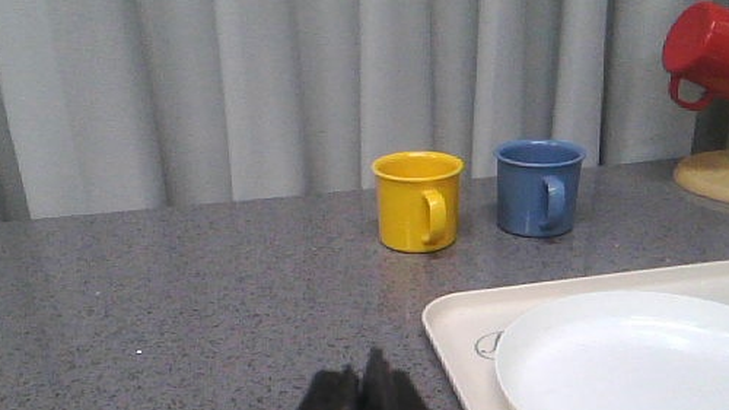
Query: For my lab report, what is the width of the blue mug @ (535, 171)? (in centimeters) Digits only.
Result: 6.5
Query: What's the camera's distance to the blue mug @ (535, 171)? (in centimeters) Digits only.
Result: 58.4
